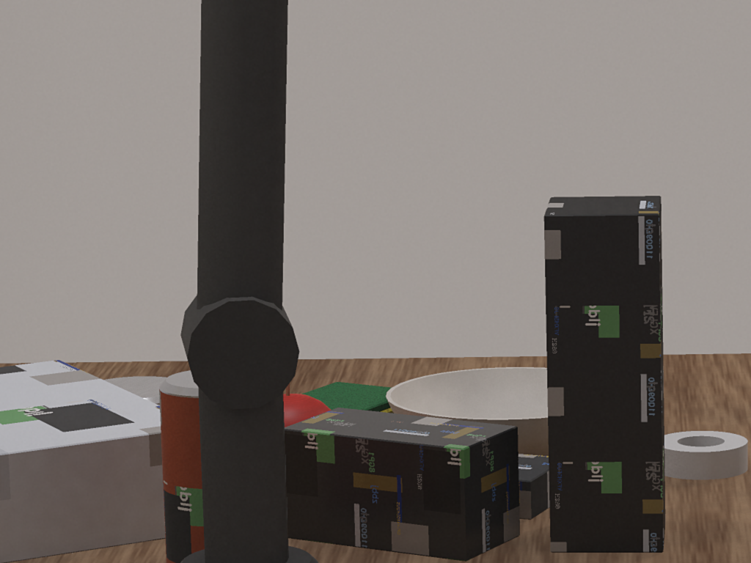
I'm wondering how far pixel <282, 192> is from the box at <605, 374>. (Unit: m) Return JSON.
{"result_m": 0.26}
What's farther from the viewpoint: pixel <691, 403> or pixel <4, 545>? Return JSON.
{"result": "pixel <691, 403>"}
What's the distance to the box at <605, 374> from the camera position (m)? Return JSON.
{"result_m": 1.97}
